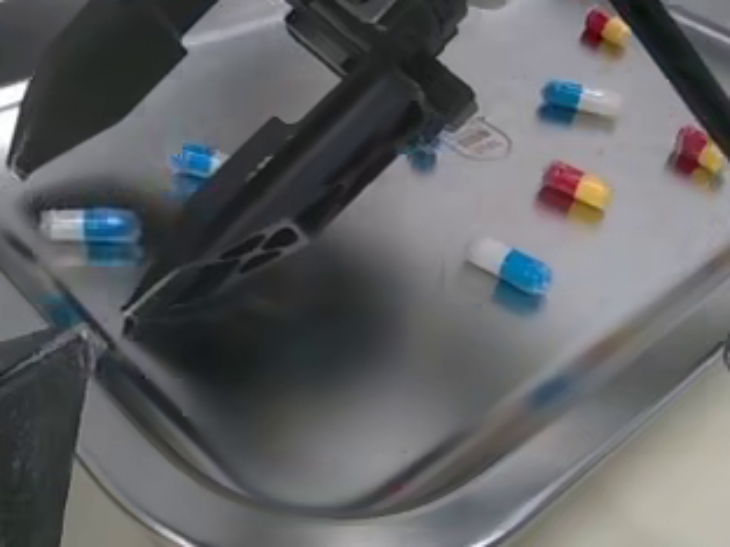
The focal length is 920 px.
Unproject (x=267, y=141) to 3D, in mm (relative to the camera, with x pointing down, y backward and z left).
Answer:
(-26, -182, 19)

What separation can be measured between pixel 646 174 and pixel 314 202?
4.70 inches

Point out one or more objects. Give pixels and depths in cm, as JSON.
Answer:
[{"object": "blue-white capsule", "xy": [94, 225], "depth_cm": 21.1}]

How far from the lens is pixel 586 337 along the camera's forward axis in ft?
0.687

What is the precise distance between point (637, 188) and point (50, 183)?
0.157 m

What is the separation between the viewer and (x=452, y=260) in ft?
0.736

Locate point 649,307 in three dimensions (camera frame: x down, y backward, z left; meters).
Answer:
(0.008, -0.219, -0.067)

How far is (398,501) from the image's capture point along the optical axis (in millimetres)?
168

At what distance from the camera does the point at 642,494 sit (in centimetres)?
17.8

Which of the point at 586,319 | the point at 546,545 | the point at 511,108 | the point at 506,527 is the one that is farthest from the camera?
the point at 511,108

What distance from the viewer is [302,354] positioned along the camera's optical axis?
0.195 metres

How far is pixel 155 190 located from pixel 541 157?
108mm

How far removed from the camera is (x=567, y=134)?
274mm

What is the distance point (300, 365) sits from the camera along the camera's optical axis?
0.192 m

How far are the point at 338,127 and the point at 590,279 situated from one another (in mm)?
82

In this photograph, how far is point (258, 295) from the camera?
20.7 centimetres

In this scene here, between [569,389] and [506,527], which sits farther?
[569,389]

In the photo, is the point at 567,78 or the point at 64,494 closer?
the point at 64,494
